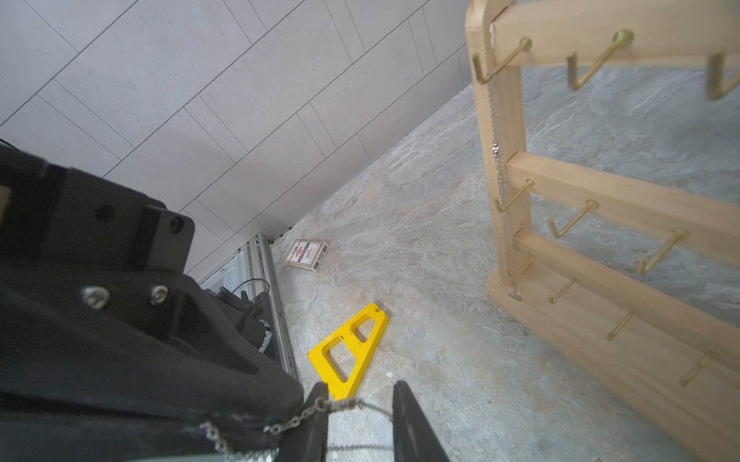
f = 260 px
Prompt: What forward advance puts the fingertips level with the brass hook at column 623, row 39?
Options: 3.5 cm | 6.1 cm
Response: 6.1 cm

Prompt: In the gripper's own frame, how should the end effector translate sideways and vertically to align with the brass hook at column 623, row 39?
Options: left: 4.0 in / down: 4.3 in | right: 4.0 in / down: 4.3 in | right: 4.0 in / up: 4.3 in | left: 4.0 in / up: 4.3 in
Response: right: 4.0 in / up: 4.3 in

